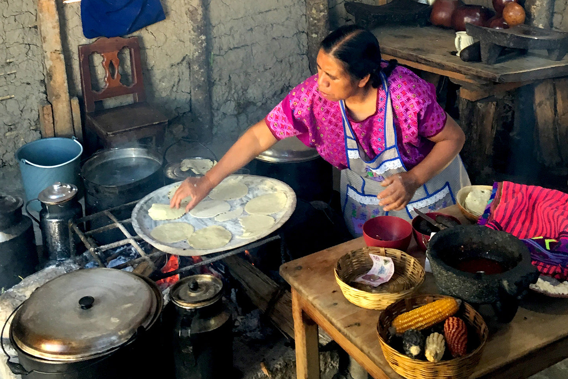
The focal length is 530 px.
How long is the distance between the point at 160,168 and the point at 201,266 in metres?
0.92

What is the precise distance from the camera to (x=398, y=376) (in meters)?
1.45

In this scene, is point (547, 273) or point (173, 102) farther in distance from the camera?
point (173, 102)

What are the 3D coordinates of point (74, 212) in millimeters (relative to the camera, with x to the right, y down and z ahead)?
(-1303, 141, 3275)

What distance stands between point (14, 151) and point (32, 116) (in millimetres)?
346

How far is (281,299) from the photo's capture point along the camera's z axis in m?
2.87

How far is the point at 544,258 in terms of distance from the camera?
69.2 inches

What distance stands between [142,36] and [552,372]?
408 centimetres

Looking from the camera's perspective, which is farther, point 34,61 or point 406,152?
point 34,61

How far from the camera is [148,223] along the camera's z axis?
2.88 metres

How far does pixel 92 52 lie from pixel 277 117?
246 cm

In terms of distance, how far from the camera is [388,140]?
2688mm

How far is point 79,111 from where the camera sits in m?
4.49

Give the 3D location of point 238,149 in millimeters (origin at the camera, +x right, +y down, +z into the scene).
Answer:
(-243, -213, 2783)

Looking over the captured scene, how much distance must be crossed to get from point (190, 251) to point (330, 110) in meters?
1.00

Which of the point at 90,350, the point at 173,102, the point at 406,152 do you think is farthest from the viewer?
the point at 173,102

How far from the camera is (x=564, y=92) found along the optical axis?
15.0ft

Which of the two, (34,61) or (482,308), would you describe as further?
(34,61)

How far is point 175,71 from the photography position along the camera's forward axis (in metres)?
4.98

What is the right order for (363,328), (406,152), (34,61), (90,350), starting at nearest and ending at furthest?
(363,328)
(90,350)
(406,152)
(34,61)

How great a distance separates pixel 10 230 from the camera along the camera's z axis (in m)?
3.39

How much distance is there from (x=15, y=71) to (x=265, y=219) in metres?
2.71

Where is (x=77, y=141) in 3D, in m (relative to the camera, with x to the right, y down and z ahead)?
(-1.70, -0.39, 4.35)
